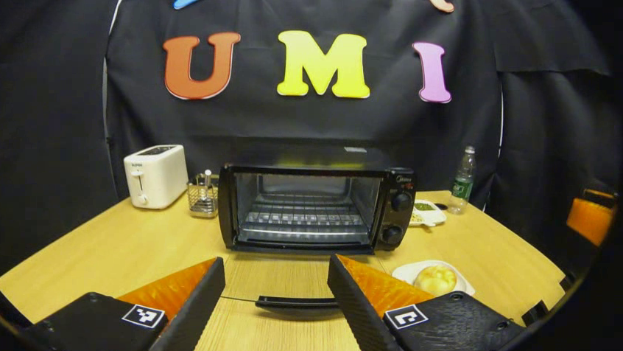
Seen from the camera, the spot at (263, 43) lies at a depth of 27.0 inches.
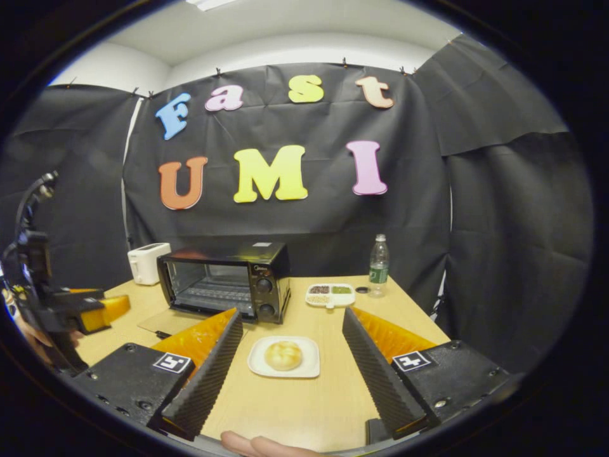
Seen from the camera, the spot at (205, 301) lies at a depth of 19.7 inches.
